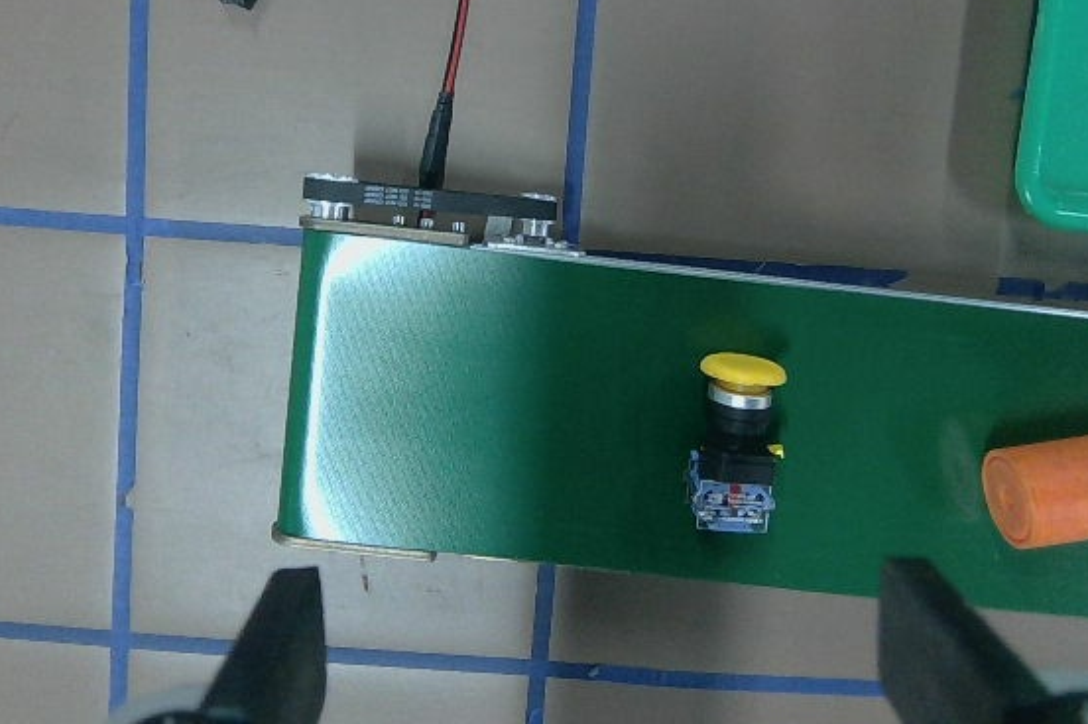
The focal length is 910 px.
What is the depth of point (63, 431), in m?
0.51
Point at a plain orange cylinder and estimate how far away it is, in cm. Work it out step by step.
Pixel: (1065, 488)
Opposite edges: (1061, 439), (1077, 540)
Span in the image = √((1077 − 1061)² + (540 − 439)²) = 102 px
Physical span ≈ 4.6 cm
Distance = focal length × physical span / span in the image = 910 × 4.6 / 102 = 41.0 cm
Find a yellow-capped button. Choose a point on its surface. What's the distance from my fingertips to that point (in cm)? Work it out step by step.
Where the fingertips would meet: at (593, 582), depth ≈ 16.0 cm
Yellow-capped button: at (738, 370), depth ≈ 42.4 cm
Ahead = object depth − fingertip depth = 42.4 − 16.0 = 26.4 cm
Right of the fingertips ≈ 8.8 cm
Down from the fingertips ≈ -0.4 cm
Straight-line distance = √(ahead² + right² + down²) = √(26.4² + 8.8² + (-0.4)²) = 27.8 cm
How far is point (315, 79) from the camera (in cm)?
49.4
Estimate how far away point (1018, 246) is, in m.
0.50
